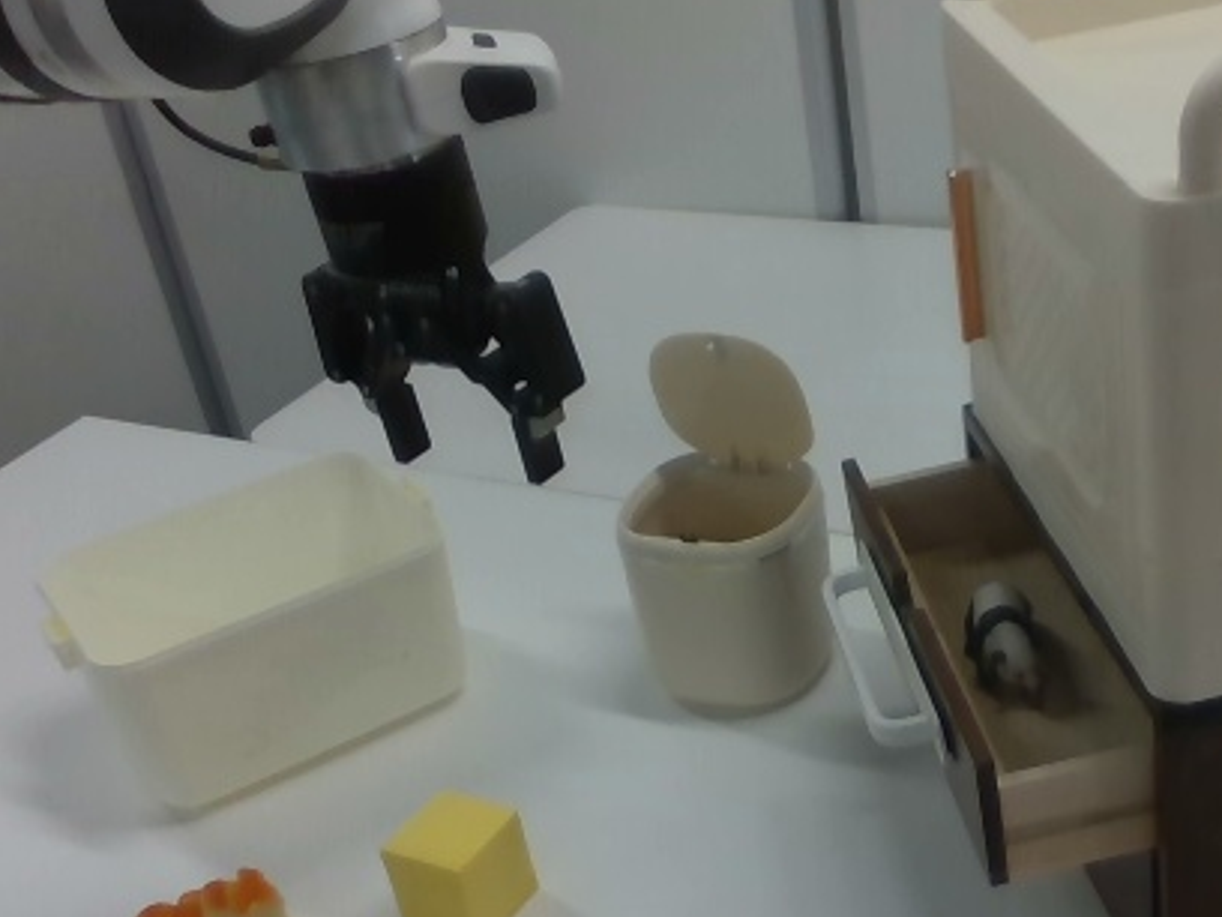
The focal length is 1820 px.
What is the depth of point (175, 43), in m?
0.688
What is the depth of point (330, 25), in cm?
76.2
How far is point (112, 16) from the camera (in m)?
0.677
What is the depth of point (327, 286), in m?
0.895
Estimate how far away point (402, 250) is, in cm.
82.3
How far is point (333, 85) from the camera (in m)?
0.776
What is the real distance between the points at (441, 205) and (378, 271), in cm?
4.2
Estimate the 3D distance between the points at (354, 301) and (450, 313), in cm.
7.4
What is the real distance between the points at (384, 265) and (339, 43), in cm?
10.1
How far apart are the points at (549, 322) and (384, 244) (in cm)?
8.1
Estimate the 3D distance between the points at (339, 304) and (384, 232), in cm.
9.4
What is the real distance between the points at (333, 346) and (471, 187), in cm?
12.5
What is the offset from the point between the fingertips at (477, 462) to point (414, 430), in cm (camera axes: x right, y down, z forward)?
-3.6, -1.9, 1.9
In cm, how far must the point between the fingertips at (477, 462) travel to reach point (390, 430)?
4.9
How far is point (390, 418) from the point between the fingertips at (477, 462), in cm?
5.1
